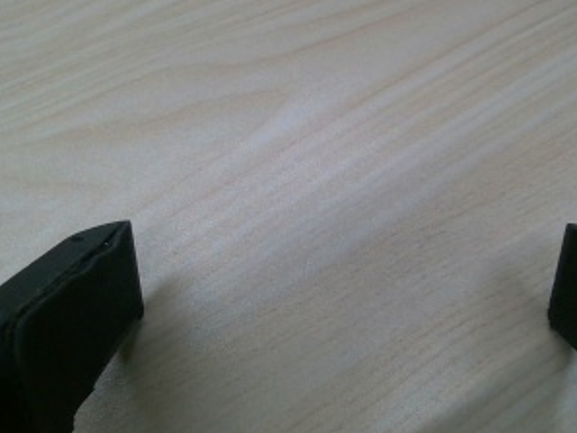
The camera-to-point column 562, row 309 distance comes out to 3.2 inches.
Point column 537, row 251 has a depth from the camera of 3.9 inches.
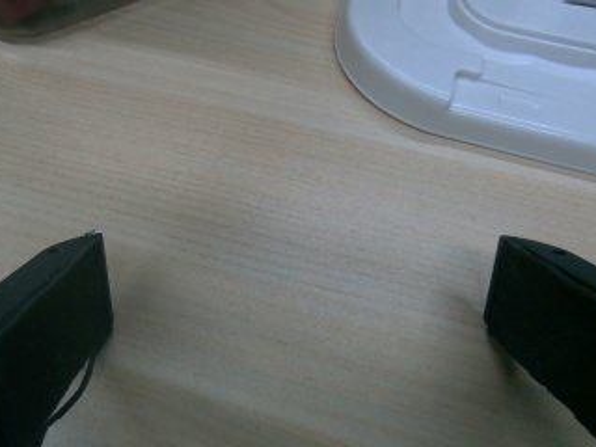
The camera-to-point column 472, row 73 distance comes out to 4.9 inches.
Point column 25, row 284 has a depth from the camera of 2.4 inches.
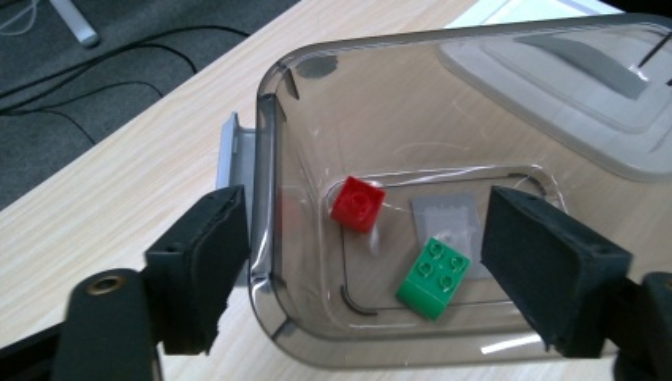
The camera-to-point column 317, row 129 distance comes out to 9.2 inches.
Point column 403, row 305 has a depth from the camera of 9.8 inches.
